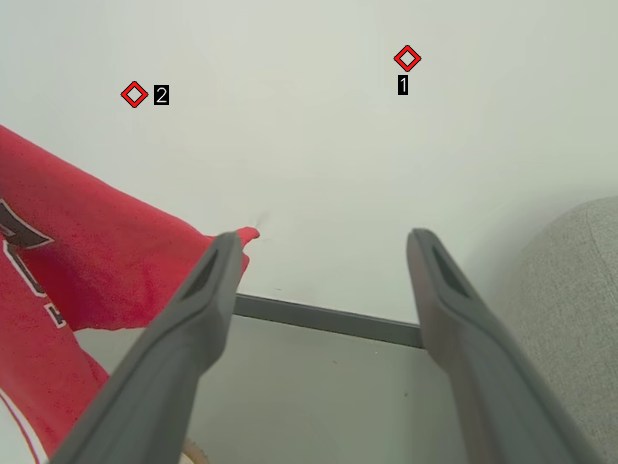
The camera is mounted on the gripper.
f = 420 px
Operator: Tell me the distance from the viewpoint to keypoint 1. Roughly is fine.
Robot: 0.37 meters
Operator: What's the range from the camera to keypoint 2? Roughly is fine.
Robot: 0.45 meters
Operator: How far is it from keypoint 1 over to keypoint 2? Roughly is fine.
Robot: 0.30 meters
